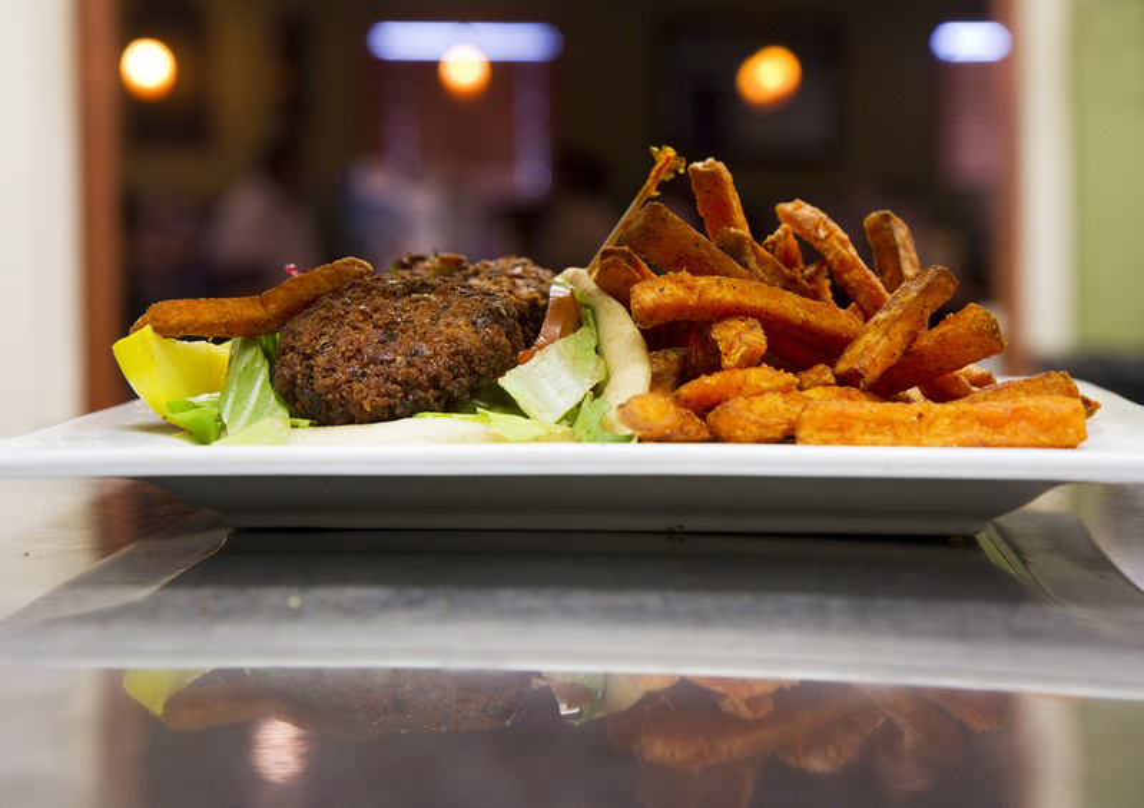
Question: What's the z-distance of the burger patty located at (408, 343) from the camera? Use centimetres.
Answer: 46.3 cm

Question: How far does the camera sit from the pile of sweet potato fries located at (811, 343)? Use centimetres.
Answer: 44.1 cm

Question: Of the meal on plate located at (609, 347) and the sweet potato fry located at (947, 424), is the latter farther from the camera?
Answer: No

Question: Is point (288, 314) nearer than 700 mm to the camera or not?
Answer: Yes

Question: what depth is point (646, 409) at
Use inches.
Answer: 15.3 in

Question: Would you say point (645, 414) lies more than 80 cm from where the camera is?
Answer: No

